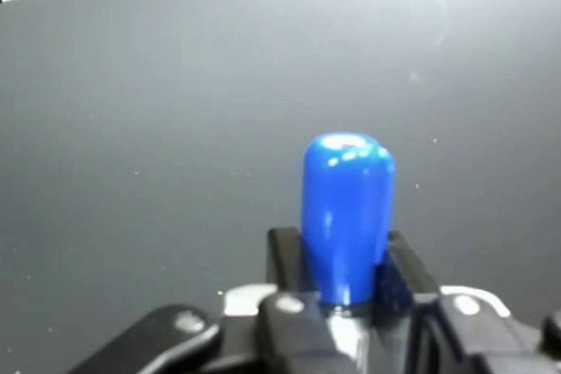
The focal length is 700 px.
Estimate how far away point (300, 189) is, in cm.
43.3
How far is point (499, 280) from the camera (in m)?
0.441
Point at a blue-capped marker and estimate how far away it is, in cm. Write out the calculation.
Position in the image: (349, 162)
Opposite edges: (341, 304), (350, 134)
Size in the image = √((350 − 341)² + (304 − 134)²) = 170 px
Actual size ≈ 3.8 cm
Distance = focal length × actual size / size in the image = 700 × 3.8 / 170 = 15.6 cm
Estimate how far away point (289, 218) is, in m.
0.428
